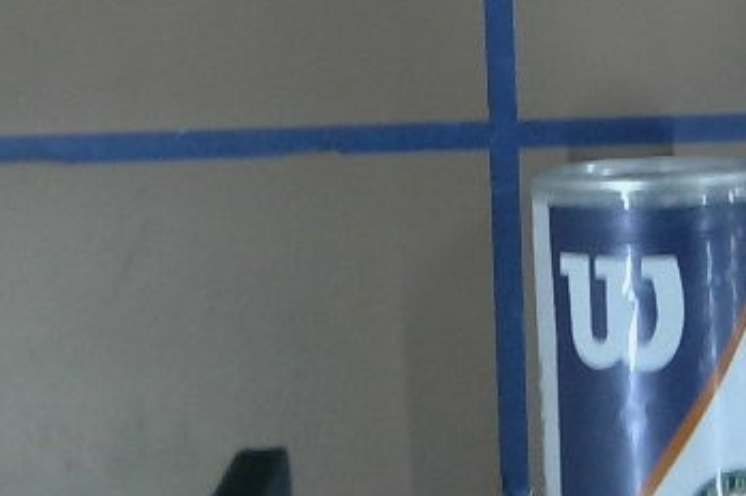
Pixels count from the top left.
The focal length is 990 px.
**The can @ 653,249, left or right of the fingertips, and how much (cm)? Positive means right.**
2.4

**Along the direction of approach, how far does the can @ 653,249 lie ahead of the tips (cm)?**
10.7

